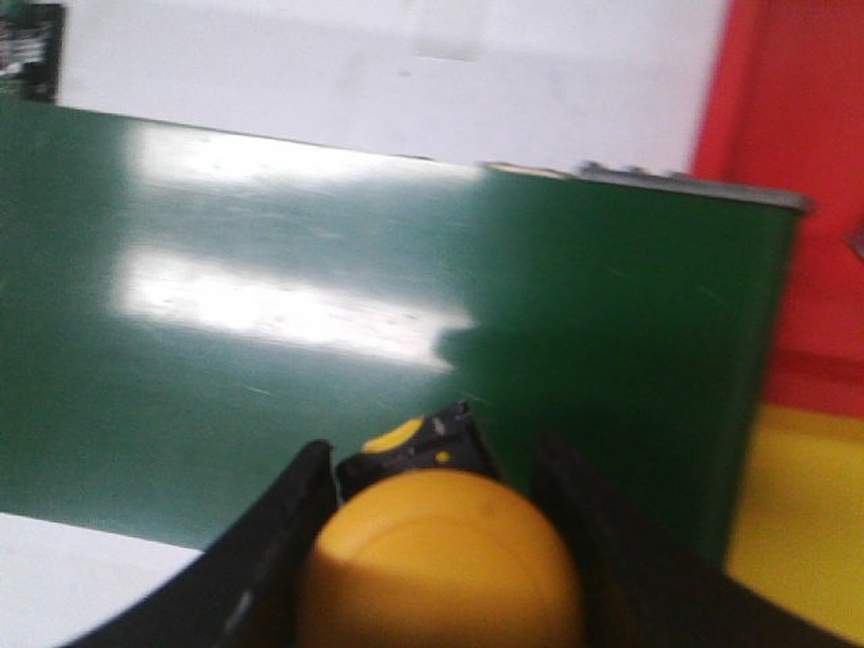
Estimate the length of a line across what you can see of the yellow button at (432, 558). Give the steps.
True size ~ 3.3 cm
Edge pixels: (311, 558), (569, 558)
Size in pixels = 569 - 311 = 258 px
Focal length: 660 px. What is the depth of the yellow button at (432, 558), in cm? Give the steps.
Depth = focal length * true size / size in pixels = 660 * 3.3 / 258 = 8.4 cm
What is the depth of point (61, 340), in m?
0.24
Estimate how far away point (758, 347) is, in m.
0.22
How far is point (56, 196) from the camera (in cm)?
24.3
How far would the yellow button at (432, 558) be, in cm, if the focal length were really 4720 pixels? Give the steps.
Depth = focal length * true size / size in pixels = 4720 * 3.3 / 258 = 60.4 cm
